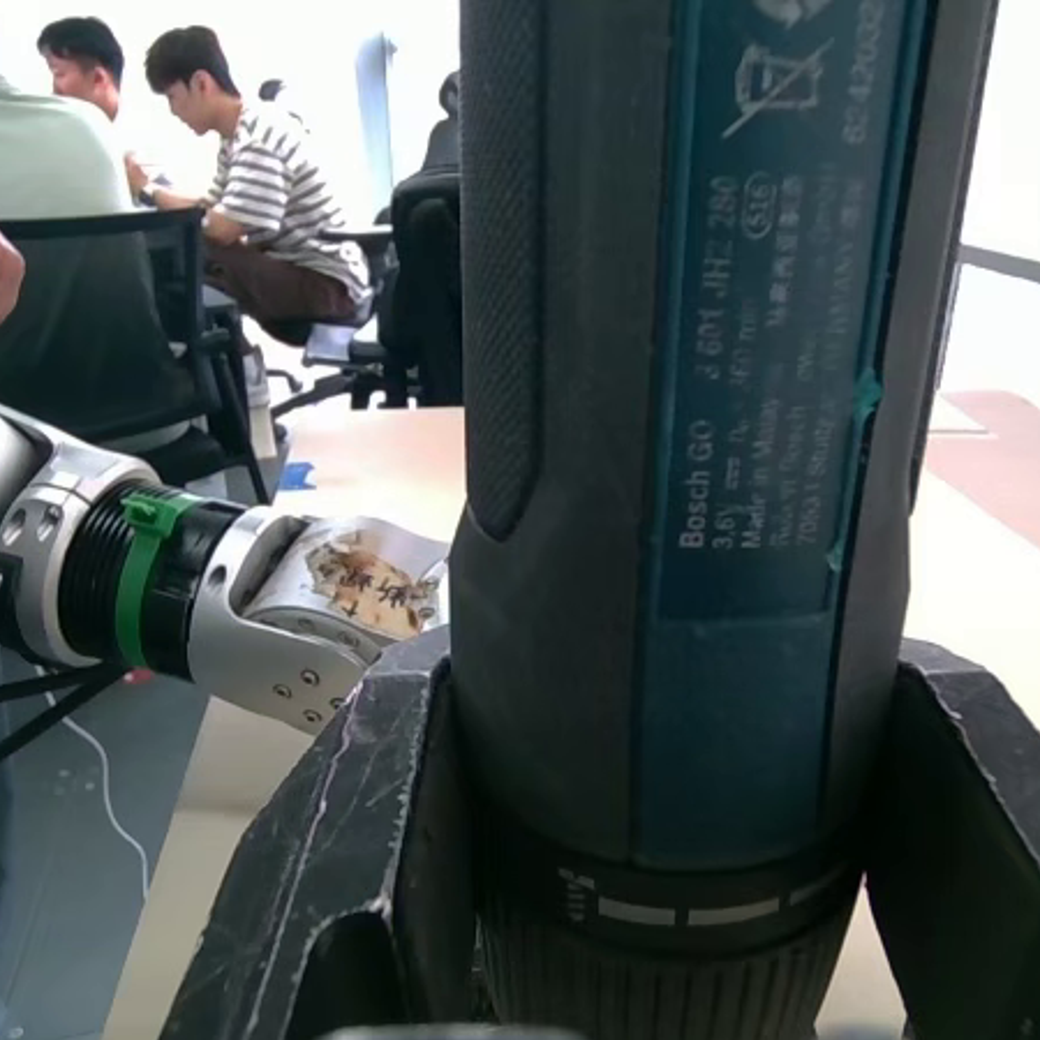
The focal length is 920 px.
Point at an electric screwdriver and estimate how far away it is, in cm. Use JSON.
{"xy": [715, 202], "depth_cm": 5.5}
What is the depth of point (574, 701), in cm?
6.6
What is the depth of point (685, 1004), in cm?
7.6
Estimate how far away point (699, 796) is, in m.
0.067
